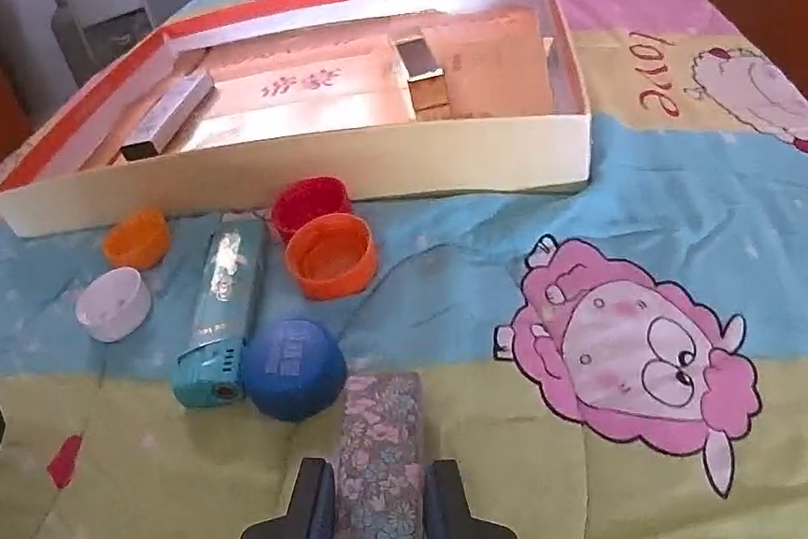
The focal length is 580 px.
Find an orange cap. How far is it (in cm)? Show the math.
Position in the image: (329, 258)
Edges: (289, 270), (373, 243)
Size in the image = √((373 − 289)² + (270 − 243)²) = 88 px
True size ≈ 3.1 cm
Depth = focal length × true size ÷ size in the image = 580 × 3.1 ÷ 88 = 20.4 cm
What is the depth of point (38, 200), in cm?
25.0
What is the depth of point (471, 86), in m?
0.269
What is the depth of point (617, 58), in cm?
28.1
